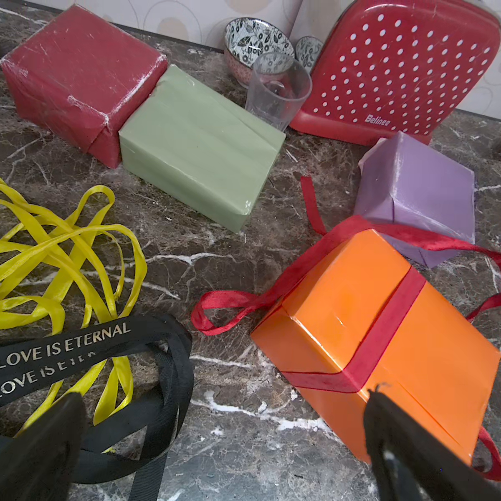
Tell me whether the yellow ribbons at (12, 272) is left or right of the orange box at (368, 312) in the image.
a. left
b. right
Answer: a. left
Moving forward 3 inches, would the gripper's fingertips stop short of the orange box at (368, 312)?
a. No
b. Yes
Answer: b. Yes
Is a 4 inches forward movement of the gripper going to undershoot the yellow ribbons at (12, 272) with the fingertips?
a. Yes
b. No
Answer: a. Yes
